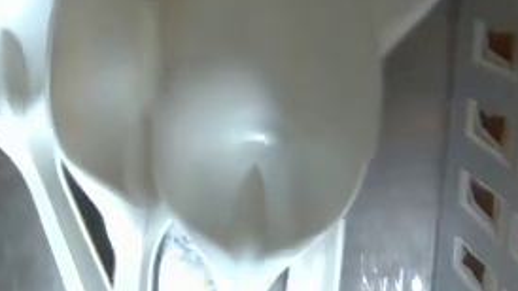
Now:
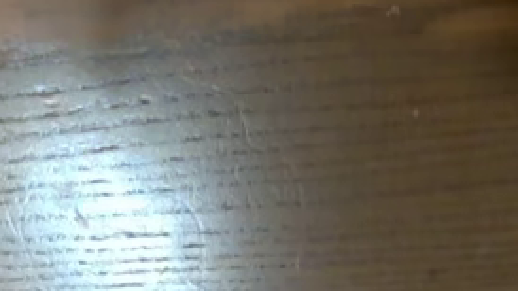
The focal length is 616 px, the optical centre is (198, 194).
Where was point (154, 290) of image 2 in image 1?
out of view
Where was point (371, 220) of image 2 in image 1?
out of view
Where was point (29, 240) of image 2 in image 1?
out of view
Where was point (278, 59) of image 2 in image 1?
out of view
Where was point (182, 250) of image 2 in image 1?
out of view
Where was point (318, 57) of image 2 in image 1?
out of view
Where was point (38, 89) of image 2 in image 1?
out of view
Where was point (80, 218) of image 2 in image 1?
out of view
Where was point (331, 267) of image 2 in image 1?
out of view
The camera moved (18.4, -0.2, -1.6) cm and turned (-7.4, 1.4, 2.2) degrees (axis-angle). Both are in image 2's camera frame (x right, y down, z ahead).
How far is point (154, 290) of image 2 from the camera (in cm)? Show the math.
Match in image 1: out of view, so can't triangulate
Depth by eye ≈ 16.2 cm
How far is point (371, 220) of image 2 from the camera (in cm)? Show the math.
Match in image 1: out of view, so can't triangulate
Depth by eye ≈ 14.9 cm
